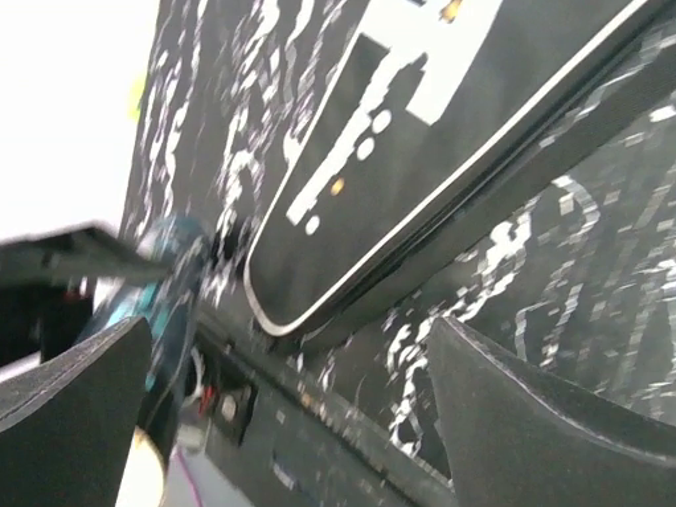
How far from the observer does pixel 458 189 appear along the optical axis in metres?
0.37

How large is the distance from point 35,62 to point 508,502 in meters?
0.75

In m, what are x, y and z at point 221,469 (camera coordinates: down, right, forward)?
(0.224, -0.121, 0.584)

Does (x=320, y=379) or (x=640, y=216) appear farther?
(x=320, y=379)

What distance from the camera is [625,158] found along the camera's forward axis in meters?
0.32

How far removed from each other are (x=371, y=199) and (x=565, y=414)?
0.34 meters

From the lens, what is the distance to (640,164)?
0.31m

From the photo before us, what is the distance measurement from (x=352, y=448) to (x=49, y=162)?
0.55m

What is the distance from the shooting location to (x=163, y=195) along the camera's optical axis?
67.7cm

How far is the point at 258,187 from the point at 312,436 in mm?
232

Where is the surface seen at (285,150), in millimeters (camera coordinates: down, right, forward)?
(-93, -49, 515)

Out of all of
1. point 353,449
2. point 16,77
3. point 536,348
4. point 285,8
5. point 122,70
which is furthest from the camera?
point 122,70

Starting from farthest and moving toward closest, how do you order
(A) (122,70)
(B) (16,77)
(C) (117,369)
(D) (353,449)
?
(A) (122,70) > (B) (16,77) > (D) (353,449) > (C) (117,369)

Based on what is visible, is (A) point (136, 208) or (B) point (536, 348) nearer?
(B) point (536, 348)

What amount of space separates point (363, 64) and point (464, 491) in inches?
14.30

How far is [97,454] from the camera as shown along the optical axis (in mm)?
107

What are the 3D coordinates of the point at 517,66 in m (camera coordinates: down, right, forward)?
(-0.111, 0.106, 0.347)

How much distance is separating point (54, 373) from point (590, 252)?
0.30 metres

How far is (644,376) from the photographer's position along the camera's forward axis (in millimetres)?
307

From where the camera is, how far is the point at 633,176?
313 mm

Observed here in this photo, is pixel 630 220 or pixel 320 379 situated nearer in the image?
pixel 630 220

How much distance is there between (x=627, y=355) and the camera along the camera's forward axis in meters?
0.31

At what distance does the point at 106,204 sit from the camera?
800 mm
